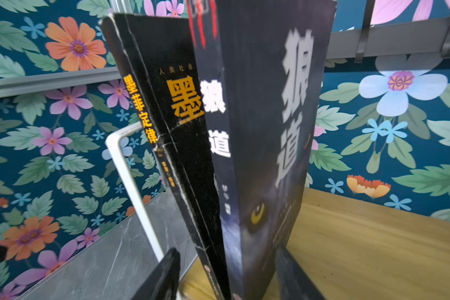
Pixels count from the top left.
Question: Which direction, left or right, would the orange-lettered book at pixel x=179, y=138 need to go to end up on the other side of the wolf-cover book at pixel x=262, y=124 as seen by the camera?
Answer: right

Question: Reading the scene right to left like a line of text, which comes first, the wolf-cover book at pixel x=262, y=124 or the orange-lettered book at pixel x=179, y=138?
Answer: the wolf-cover book

